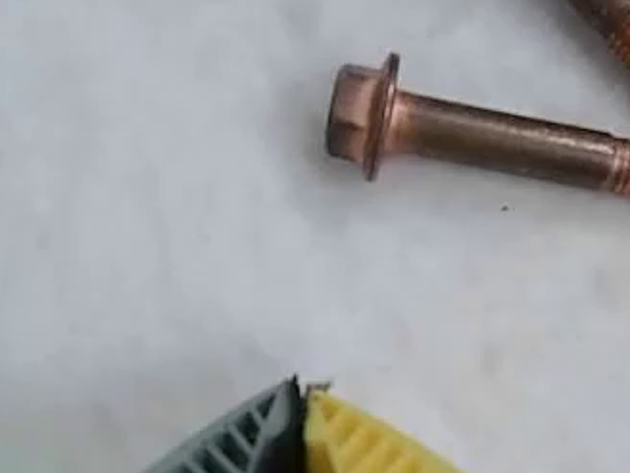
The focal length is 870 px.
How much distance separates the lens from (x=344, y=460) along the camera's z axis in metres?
0.112

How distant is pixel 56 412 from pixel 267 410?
42mm

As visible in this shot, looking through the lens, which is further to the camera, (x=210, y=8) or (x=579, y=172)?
(x=210, y=8)

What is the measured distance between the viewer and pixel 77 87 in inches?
6.21

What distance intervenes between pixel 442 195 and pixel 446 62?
0.078ft

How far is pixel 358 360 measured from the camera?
5.63 inches

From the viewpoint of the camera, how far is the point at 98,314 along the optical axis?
0.149 metres

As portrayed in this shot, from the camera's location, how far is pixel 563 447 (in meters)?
0.137

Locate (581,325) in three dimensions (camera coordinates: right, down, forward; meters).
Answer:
(0.044, 0.015, 0.141)

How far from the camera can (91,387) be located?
146 mm

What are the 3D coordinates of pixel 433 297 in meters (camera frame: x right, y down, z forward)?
(0.020, 0.010, 0.144)

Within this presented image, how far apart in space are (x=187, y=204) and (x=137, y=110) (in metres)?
0.020

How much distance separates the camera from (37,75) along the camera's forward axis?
6.25 inches

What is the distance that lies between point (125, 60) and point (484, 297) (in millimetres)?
76

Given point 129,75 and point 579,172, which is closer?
point 579,172

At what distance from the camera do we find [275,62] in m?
0.155

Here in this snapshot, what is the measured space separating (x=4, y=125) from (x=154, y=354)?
49 millimetres

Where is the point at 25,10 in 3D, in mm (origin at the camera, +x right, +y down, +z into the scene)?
(-52, -41, 162)

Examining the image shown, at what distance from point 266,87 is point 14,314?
0.058m

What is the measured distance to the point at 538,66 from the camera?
150mm
